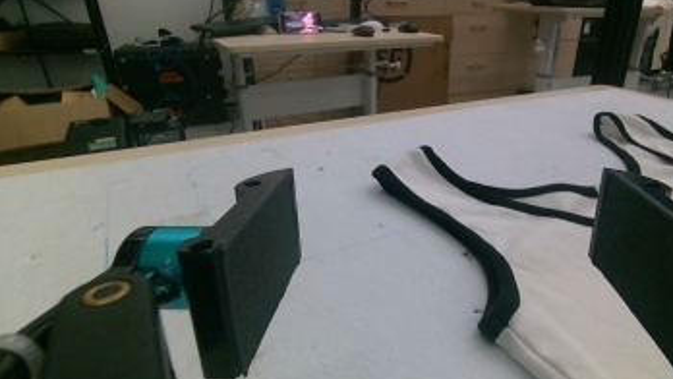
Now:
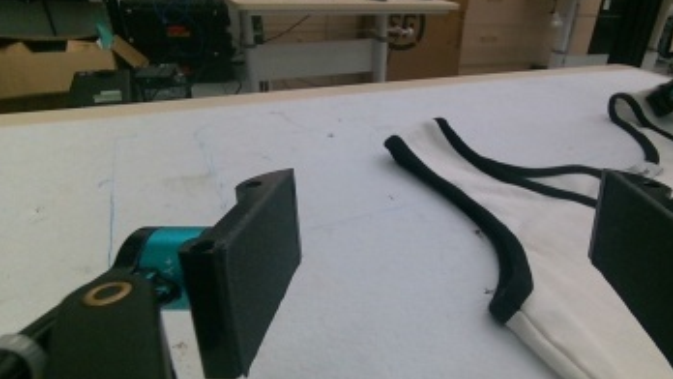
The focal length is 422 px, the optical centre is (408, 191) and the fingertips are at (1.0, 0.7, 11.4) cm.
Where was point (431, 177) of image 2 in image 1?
[418, 204]
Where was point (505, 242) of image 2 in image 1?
[492, 262]
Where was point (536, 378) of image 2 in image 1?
out of view
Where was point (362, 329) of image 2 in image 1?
[355, 355]
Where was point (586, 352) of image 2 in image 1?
[575, 364]
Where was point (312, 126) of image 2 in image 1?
[302, 161]
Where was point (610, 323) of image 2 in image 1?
[597, 335]
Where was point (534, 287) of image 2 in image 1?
[521, 303]
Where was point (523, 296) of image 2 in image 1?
[510, 313]
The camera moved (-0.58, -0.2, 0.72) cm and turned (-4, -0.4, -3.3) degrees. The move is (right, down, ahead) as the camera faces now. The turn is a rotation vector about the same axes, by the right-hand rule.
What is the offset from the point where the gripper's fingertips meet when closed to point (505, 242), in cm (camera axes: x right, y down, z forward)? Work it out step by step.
Match in image 1: (492, 262)
Lens distortion: small
Without the rotation = (492, 262) rotated by (4, 0.4, 3.3) degrees = (491, 237)
Shift in x = 491 - 505 = -14 px
Pixels from centre = 491 - 408 = 83 px
Depth = (focal length * move right - pixels from centre * move ahead) / shift = (422 * (-0.58) - 83 * 0.72) / (-14) = (-244.76 - 59.76) / (-14) = -304.52 / (-14) = 21.8 cm
Right of the camera = (x - centre x) * depth / focal length = (505 - 408) * 21.8 / 422 = 5.0 cm
Down from the camera = (y - centre y) * depth / focal length = (242 - 191) * 21.8 / 422 = 2.6 cm
From the fingertips = (right, down, depth) - fingertips = (5.0, 2.6, 21.8) - (1.0, 0.7, 11.4) = (4.0, 1.9, 10.4) cm
Between the fingers? no
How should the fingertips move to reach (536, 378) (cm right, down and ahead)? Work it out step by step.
Match in image 1: out of view, so can't triangulate
Estimated depth: about 15.5 cm
Right of the camera = (x - centre x) * depth / focal length = (536 - 408) * 15.5 / 422 = 4.7 cm
Down from the camera = (y - centre y) * depth / focal length = (378 - 191) * 15.5 / 422 = 6.9 cm
From the fingertips = (right, down, depth) - fingertips = (4.7, 6.9, 15.5) - (1.0, 0.7, 11.4) = (3.7, 6.2, 4.1) cm
Between the fingers? no
